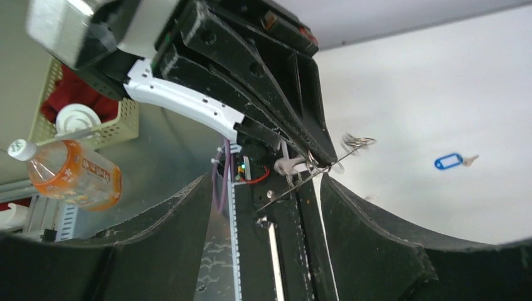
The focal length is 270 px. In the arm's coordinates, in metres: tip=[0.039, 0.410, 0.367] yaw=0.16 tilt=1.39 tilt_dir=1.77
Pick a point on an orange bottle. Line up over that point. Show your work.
Orange bottle: pixel (74, 177)
Spot straight below the gripper: (305, 257)
Gap right in the image ≈ -0.368 m
Gap up in the image ≈ 0.118 m
Image right, in the arm's axes = (cos(yaw), sin(yaw)) = (cos(0.16), sin(0.16)) = (0.987, 0.159)
Image up, in the arm's axes = (-sin(yaw), cos(yaw)) = (-0.159, 0.987)
Move = gap right · image right + gap up · image up = -0.368 · (0.987, 0.159) + 0.118 · (-0.159, 0.987) = (-0.382, 0.058) m
New position = tip + move = (0.039, 0.410) + (-0.382, 0.058) = (-0.343, 0.468) m
Distance to move = √((-0.382)² + 0.058²) = 0.386 m
Already lined up (within 0.02 m)? 0.386 ≥ 0.02, so no
